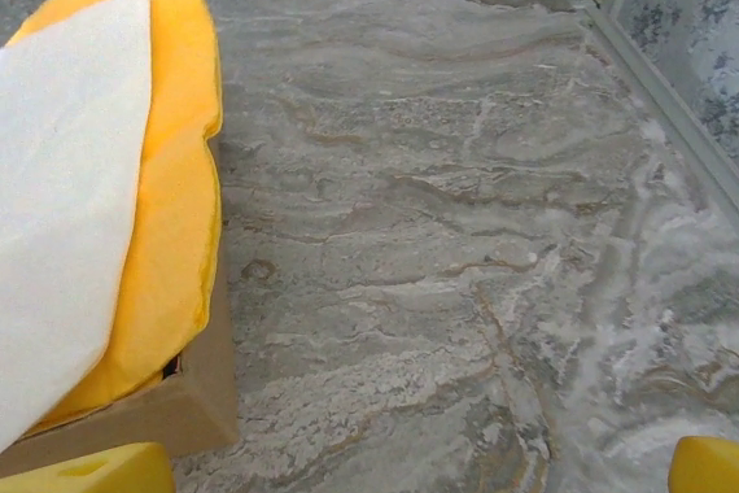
the white paper sheet near [75, 78] distance from fingertips (centimeters) ... 20.8
